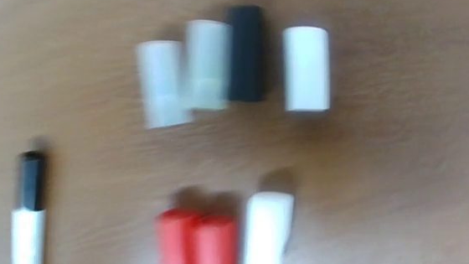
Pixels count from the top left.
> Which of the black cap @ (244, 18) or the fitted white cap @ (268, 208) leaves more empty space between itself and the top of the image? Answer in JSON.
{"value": "the fitted white cap"}
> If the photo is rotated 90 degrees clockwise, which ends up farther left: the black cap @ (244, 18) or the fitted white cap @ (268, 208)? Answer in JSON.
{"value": "the fitted white cap"}
